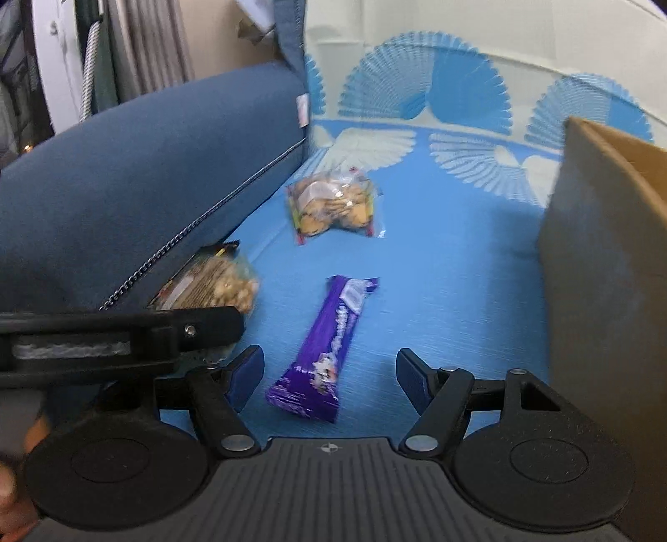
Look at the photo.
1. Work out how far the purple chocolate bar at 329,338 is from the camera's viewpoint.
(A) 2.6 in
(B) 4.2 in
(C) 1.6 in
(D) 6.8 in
D
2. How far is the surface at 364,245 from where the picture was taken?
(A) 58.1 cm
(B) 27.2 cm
B
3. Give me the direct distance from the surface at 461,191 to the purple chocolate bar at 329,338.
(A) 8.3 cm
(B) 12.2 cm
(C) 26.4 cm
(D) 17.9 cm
C
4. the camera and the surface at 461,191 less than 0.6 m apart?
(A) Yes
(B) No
A
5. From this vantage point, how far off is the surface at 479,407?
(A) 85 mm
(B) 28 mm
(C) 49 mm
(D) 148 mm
A
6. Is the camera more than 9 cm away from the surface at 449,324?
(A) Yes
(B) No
A
